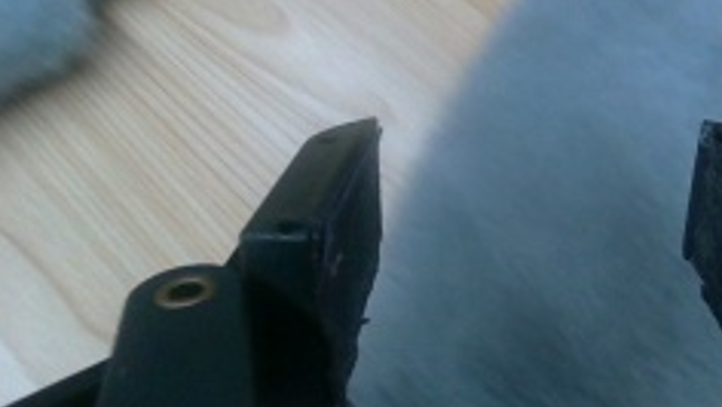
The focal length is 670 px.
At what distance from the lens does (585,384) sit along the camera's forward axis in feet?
0.534

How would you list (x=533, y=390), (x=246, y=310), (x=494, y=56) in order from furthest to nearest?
(x=494, y=56) > (x=533, y=390) > (x=246, y=310)

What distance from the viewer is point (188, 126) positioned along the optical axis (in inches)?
8.08

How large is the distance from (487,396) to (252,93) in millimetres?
113

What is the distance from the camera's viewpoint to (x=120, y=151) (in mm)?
203

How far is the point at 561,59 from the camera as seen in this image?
0.206 meters

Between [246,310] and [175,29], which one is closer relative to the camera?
[246,310]

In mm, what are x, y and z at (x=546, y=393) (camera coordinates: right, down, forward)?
(46, 47, 163)

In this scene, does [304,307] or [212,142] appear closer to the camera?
[304,307]

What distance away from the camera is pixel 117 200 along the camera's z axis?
0.644 feet

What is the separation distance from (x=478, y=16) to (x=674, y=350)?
0.122m

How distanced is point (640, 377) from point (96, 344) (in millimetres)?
136

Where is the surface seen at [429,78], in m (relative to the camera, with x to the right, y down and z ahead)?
(0.022, -0.040, 0.209)

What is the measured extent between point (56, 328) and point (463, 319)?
3.99 inches

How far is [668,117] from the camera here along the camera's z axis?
19.4 centimetres

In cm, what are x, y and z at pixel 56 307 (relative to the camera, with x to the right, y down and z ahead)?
(-7.5, 2.6, 18.4)

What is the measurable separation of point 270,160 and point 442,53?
65 mm

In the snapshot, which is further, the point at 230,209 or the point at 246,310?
the point at 230,209

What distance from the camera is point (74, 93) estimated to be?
0.212 m

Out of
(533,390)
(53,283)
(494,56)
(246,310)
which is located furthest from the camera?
(494,56)

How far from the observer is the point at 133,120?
20.7 cm

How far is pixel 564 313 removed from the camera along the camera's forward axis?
17.0 cm

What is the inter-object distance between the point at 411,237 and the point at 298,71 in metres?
0.066
